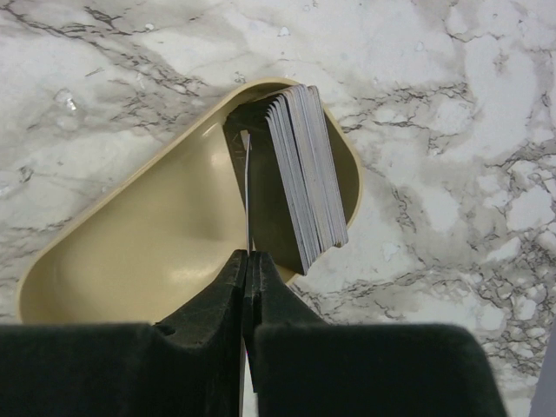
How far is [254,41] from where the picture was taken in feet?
0.74

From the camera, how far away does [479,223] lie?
0.32 meters

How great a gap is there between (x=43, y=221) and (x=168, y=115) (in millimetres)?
91

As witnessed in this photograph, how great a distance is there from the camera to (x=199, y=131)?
22.2 cm

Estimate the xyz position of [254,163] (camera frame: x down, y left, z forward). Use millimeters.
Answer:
(-24, 13, 203)

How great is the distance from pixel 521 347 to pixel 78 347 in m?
0.44

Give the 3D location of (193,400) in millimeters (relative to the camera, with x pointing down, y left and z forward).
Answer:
(27, 12, 51)

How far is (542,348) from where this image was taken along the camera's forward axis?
37.8 centimetres

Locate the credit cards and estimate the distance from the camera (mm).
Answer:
(307, 174), 190 mm

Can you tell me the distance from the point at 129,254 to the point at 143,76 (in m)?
0.10

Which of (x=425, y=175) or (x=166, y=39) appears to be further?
(x=425, y=175)

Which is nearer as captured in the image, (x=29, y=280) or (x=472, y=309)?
(x=29, y=280)

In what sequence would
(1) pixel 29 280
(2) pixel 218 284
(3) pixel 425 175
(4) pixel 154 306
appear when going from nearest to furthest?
(2) pixel 218 284, (1) pixel 29 280, (4) pixel 154 306, (3) pixel 425 175

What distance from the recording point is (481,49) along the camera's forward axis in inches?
11.33

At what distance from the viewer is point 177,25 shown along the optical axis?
21.0 cm

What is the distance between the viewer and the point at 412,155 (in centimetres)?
28.2

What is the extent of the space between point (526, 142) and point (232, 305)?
32.9 centimetres

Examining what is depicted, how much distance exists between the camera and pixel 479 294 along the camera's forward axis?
1.092 ft

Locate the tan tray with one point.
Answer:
(141, 226)
